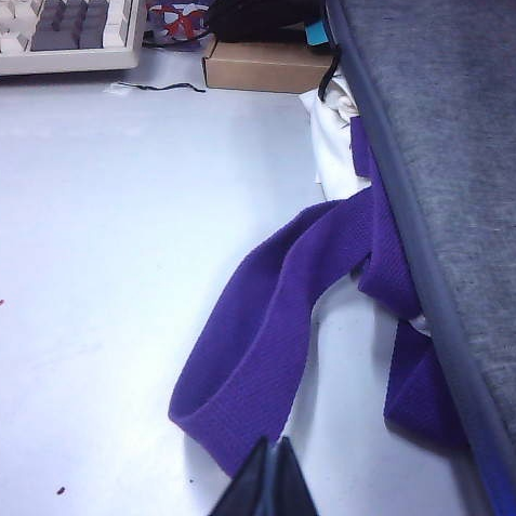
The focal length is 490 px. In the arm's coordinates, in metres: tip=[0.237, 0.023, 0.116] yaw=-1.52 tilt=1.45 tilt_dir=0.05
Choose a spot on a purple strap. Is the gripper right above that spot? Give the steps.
Purple strap: at (281, 322)
Spot straight below the gripper: below the image
Offset right in the image ≈ -0.007 m
Offset up in the image ≈ 0.100 m
Image right, in the arm's axes = (cos(yaw), sin(yaw)) = (cos(-1.52), sin(-1.52)) = (0.051, -0.999)
Image up, in the arm's axes = (-sin(yaw), cos(yaw)) = (0.999, 0.051)
Move = offset right * image right + offset up * image up = -0.007 * (0.051, -0.999) + 0.100 * (0.999, 0.051) = (0.100, 0.012) m
New position = tip + move = (0.237, 0.023) + (0.100, 0.012) = (0.337, 0.035) m
Length of the move = sqrt(0.100^2 + 0.012^2) = 0.101 m
Lined up (within 0.02 m)? 0.101 >= 0.02, so no
